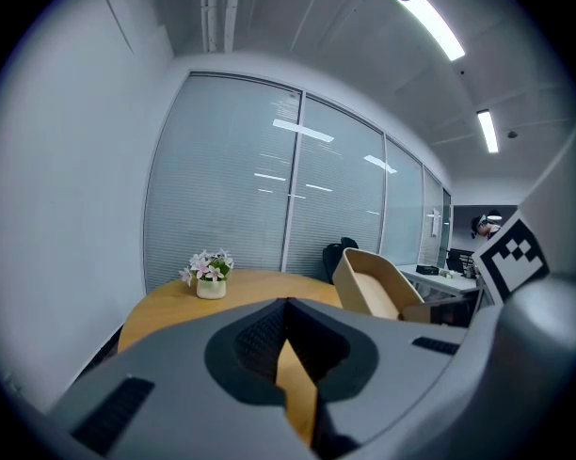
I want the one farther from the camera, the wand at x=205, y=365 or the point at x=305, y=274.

The camera can't see the wand from here.

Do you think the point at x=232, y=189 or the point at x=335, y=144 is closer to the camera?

the point at x=232, y=189

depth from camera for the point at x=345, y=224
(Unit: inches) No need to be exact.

48 inches

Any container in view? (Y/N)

Y

